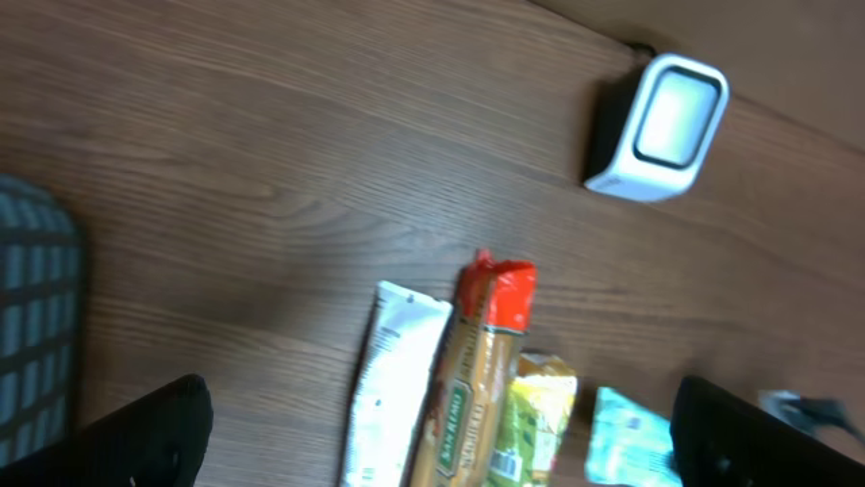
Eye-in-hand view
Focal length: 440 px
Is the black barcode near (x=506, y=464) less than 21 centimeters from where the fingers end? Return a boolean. False
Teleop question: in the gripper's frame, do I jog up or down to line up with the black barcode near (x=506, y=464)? Down
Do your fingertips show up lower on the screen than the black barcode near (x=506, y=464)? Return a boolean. False
